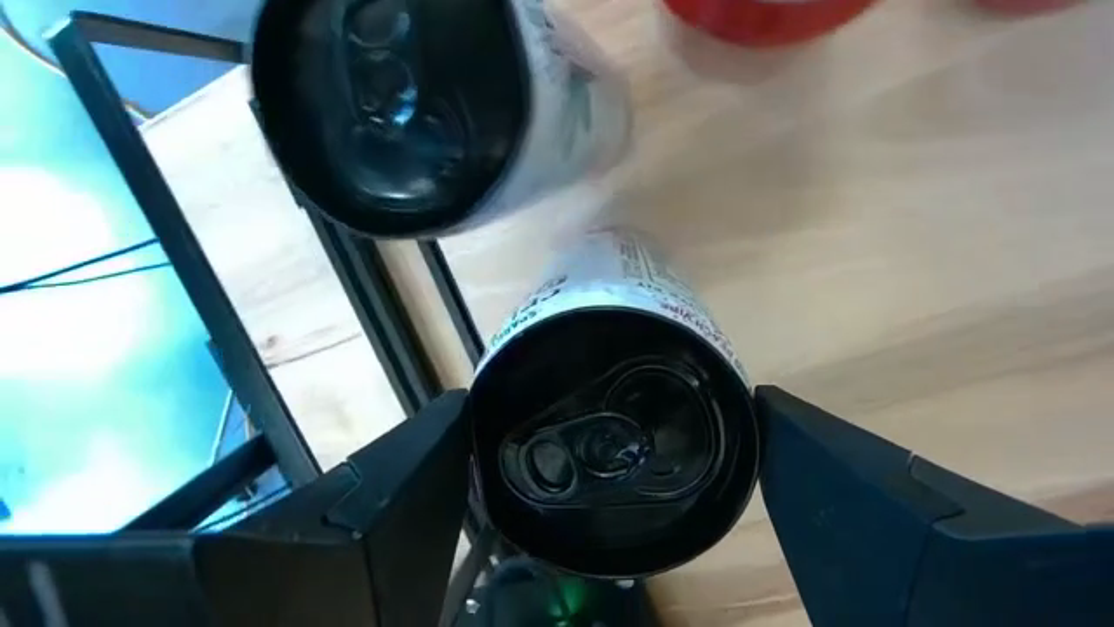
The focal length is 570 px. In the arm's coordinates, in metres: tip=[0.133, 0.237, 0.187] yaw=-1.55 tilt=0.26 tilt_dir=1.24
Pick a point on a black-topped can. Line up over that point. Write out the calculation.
Black-topped can: at (617, 424)
Where the gripper would land: (613, 417)
Offset right in the image ≈ 0.002 m
Offset up in the image ≈ 0.002 m
Image right, in the arm's axes = (cos(yaw), sin(yaw)) = (cos(-1.55), sin(-1.55)) = (0.021, -1.000)
Image up, in the arm's axes = (-sin(yaw), cos(yaw)) = (1.000, 0.021)
Move = offset right × image right + offset up × image up = 0.002 × (0.021, -1.000) + 0.002 × (1.000, 0.021) = (0.002, -0.002) m
Goal = tip + move = (0.133, 0.237) + (0.002, -0.002) = (0.135, 0.235) m
Distance to move = √(0.002² + (-0.002)²) = 0.003 m
Lined up already (within 0.02 m)? 0.003 < 0.02, so yes
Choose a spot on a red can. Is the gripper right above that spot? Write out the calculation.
Red can: at (749, 32)
Where the gripper would land: (613, 417)
Offset right in the image ≈ 0.023 m
Offset up in the image ≈ 0.077 m
Image right, in the arm's axes = (cos(yaw), sin(yaw)) = (cos(-1.55), sin(-1.55)) = (0.021, -1.000)
Image up, in the arm's axes = (-sin(yaw), cos(yaw)) = (1.000, 0.021)
Move = offset right × image right + offset up × image up = 0.023 × (0.021, -1.000) + 0.077 × (1.000, 0.021) = (0.077, -0.021) m
Goal = tip + move = (0.133, 0.237) + (0.077, -0.021) = (0.210, 0.216) m
Distance to move = √(0.077² + (-0.021)²) = 0.080 m
Lined up (within 0.02 m)? 0.080 ≥ 0.02, so no
